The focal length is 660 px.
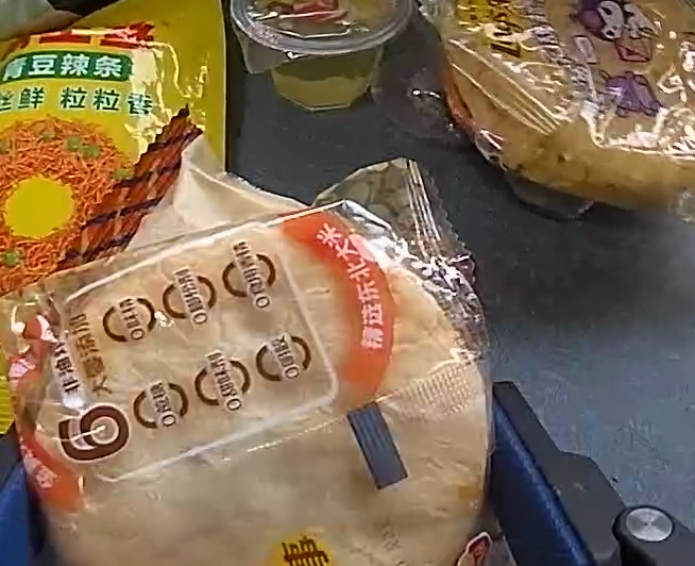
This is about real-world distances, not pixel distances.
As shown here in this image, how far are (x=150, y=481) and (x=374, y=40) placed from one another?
0.366 ft

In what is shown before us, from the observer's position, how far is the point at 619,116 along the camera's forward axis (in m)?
0.133

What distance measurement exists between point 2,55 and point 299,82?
3.28 inches

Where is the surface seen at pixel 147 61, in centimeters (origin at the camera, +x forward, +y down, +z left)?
(15.7, -5.7, 5.1)

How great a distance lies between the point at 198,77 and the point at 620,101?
0.345ft

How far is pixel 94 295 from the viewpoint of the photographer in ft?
0.322

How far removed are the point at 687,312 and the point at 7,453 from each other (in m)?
0.147

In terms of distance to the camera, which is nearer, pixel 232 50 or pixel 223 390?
pixel 223 390

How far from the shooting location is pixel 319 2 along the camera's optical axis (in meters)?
0.155

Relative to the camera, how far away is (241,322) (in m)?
0.099

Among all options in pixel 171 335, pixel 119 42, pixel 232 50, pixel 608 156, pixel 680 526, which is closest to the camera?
pixel 680 526

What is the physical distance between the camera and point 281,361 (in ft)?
0.321

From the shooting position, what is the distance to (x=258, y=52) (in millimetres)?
152

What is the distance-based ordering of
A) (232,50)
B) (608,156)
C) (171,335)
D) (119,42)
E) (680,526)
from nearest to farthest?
(680,526) → (171,335) → (608,156) → (119,42) → (232,50)

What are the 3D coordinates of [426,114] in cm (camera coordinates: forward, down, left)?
(17.5, -4.6, -2.2)

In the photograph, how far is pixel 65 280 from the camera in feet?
0.329

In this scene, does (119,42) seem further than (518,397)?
Yes

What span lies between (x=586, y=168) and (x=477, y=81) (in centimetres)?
3.0

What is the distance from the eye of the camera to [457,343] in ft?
0.345

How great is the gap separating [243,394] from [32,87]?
104mm

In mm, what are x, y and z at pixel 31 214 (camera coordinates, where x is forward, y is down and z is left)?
(136, -15, 71)

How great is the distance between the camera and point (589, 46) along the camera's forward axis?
0.139 meters
